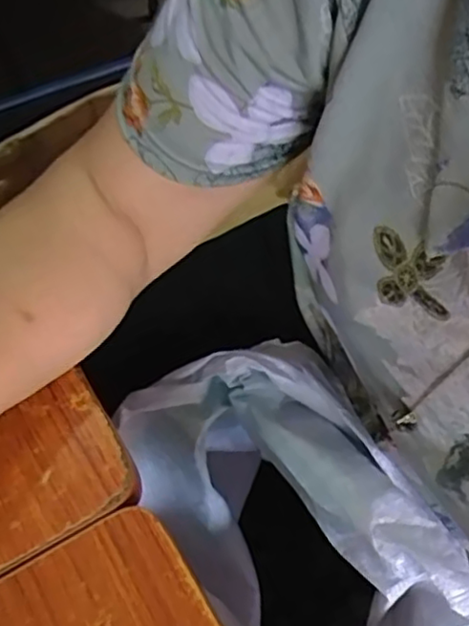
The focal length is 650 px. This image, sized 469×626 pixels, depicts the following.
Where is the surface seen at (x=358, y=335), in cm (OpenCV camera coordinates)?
(6.1, 1.2, 31.6)

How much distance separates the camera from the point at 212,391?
0.431 m

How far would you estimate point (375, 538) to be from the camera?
37.1 cm

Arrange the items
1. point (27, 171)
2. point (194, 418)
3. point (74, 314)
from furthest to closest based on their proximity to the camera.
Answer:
point (27, 171) → point (194, 418) → point (74, 314)

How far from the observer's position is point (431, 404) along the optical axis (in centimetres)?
28.7

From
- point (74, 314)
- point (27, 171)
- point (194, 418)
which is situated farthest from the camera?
point (27, 171)

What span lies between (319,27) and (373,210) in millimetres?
69

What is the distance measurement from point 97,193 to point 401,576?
0.276 metres

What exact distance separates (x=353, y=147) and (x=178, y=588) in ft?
0.688

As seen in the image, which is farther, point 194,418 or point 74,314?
point 194,418

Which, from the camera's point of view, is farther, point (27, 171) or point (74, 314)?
point (27, 171)

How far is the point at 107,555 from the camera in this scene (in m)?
0.302

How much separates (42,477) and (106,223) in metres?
0.131

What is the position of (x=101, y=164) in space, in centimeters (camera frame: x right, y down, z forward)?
(-6.6, -7.2, 34.2)

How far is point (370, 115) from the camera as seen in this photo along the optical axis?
253 mm

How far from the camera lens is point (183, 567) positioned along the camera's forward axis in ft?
0.981

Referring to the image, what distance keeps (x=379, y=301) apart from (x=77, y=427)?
6.53 inches

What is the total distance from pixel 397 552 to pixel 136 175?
0.257 m

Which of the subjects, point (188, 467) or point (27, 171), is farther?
point (27, 171)

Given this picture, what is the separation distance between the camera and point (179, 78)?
289 millimetres

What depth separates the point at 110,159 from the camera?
342 millimetres

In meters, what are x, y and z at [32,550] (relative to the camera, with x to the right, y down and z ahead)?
(-0.098, 0.115, 0.303)

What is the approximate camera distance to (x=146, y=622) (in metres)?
0.287
